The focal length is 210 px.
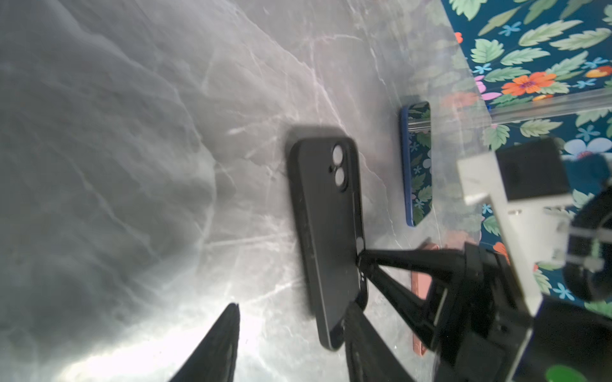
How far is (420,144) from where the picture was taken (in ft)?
0.900

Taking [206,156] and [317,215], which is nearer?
[206,156]

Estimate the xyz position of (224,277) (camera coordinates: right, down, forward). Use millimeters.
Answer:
(-42, 47, 128)

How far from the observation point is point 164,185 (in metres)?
0.106

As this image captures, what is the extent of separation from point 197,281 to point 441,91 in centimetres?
42.2

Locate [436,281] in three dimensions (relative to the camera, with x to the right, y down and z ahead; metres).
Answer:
(0.100, 0.057, 0.149)

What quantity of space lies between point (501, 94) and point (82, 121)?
0.815m

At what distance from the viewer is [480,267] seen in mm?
150

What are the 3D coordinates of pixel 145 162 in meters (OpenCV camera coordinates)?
(-0.070, -0.014, 0.101)

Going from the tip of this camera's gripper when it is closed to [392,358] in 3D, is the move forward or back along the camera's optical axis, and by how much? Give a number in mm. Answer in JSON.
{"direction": "back", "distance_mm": 28}

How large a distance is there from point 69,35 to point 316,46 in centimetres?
14.3

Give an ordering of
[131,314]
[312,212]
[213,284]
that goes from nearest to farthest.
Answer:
[131,314]
[213,284]
[312,212]

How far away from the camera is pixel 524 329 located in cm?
10.3

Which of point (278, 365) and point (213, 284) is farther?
point (278, 365)

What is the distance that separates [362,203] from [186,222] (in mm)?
163

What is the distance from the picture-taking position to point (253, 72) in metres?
0.133

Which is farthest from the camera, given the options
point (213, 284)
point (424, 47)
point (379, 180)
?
point (424, 47)

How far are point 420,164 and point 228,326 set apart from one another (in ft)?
0.942

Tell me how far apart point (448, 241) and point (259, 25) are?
1.500 feet

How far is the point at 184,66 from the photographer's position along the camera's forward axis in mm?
109

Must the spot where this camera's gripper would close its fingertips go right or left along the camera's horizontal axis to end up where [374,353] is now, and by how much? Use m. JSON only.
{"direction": "right", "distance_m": 0.027}

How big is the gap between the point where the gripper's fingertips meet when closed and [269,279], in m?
0.057

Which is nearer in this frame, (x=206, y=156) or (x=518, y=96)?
(x=206, y=156)

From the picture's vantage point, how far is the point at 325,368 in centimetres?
19.2

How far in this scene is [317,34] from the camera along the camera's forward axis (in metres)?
0.167

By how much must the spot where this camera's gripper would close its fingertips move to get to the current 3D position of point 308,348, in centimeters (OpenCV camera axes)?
(1.3, 6.9, 8.2)

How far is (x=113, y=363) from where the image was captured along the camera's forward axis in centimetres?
9.7
